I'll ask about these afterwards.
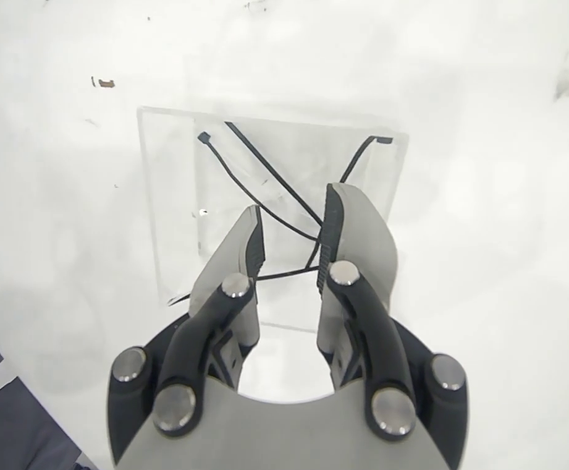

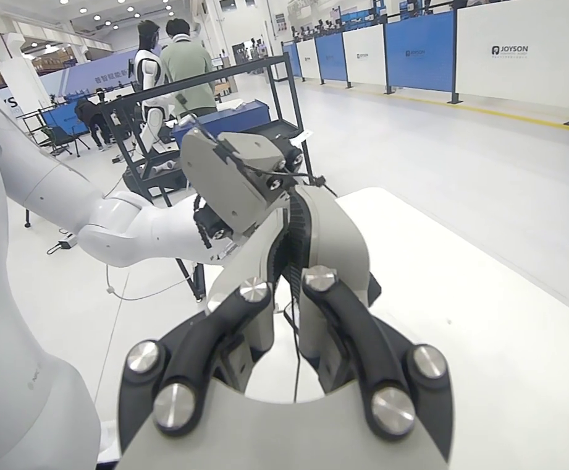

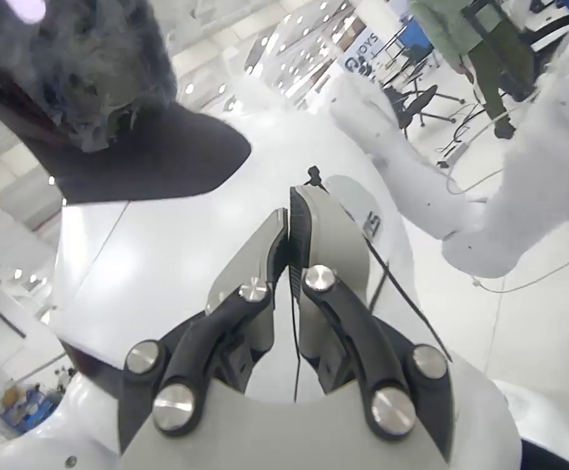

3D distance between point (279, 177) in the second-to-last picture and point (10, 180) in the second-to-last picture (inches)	15
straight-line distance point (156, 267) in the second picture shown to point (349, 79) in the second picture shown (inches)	195
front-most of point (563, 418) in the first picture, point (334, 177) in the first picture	point (334, 177) in the first picture
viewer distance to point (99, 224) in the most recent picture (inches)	8
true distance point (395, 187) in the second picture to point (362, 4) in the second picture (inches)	194
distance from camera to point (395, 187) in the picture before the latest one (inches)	93
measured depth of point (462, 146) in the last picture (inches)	109
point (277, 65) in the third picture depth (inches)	227
